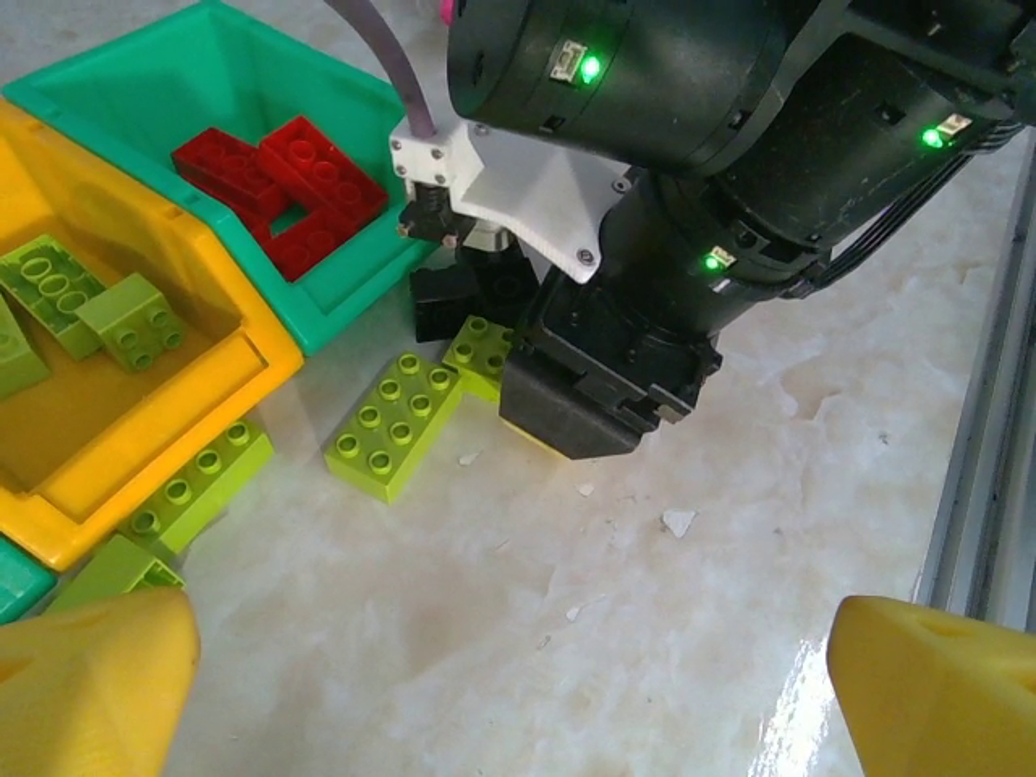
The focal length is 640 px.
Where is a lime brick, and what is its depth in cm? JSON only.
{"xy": [376, 452], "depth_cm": 26.4}
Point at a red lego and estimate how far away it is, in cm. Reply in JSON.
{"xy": [217, 162], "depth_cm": 34.9}
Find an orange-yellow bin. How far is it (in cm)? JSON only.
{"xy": [59, 429], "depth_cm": 27.7}
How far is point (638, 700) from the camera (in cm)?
24.0
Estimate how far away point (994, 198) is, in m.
0.42
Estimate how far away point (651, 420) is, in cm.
23.2
